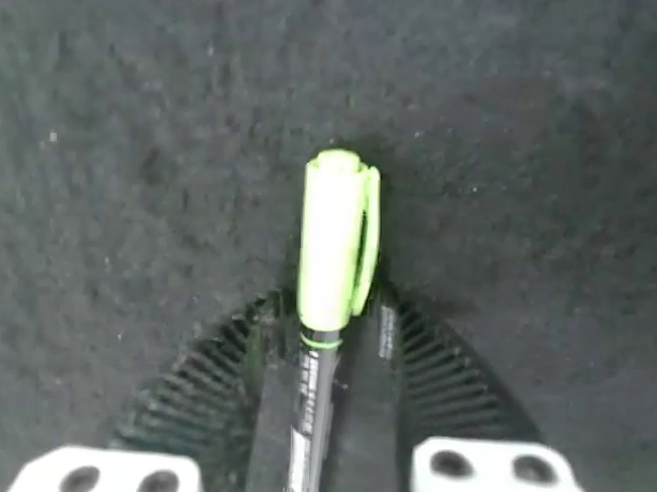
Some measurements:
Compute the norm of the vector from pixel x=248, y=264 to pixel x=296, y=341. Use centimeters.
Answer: 2.5 cm
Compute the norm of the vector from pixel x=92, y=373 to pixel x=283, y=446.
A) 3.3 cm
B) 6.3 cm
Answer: B
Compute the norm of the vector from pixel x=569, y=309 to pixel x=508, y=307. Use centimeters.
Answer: 1.4 cm
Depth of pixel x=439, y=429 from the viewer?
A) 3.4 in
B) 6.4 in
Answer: A
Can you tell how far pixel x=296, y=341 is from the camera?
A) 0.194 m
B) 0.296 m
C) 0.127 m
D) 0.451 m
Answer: C
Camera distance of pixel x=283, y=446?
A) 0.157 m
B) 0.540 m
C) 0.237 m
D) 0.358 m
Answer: A
